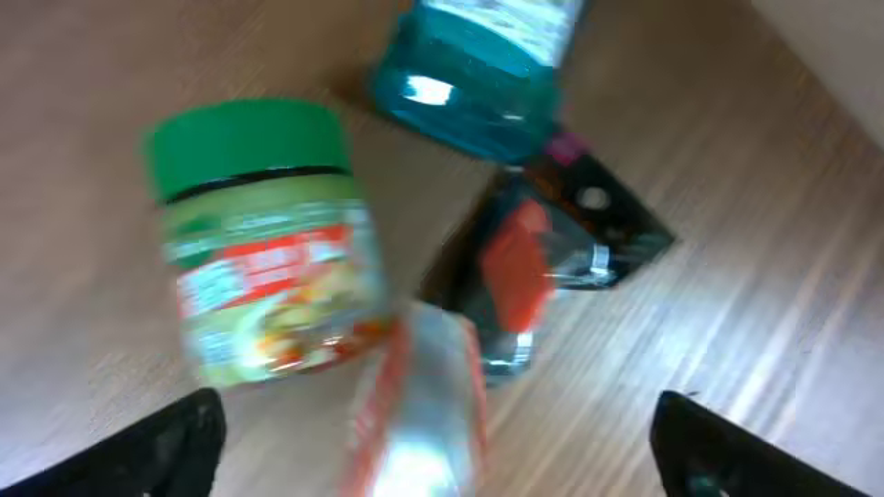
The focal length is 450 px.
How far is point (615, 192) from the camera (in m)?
0.210
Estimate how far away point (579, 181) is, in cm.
20.6
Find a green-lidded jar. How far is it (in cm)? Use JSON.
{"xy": [271, 247], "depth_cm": 12.8}
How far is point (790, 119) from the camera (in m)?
0.251
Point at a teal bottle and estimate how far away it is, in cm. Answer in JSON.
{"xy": [464, 82], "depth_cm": 16.9}
